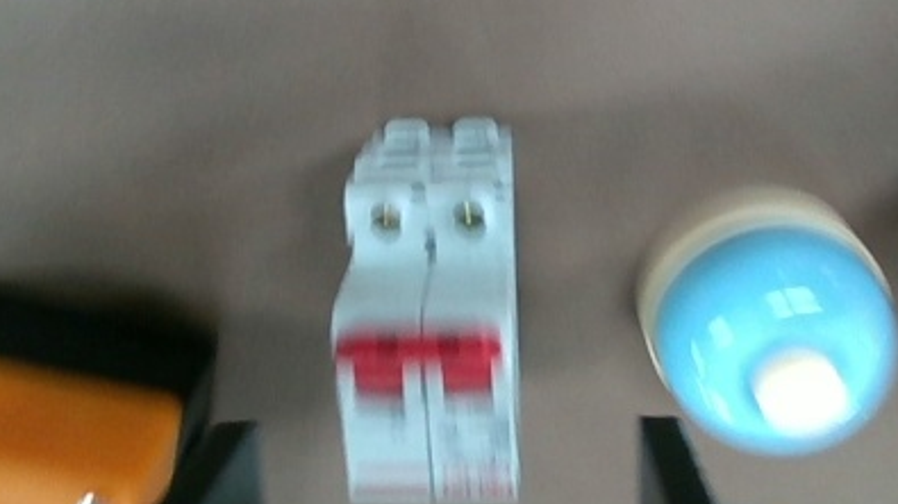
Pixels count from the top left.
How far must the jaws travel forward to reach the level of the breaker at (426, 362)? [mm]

Along the gripper's pointing direction, the breaker at (426, 362) lies ahead of the fingertips by 8 millimetres.

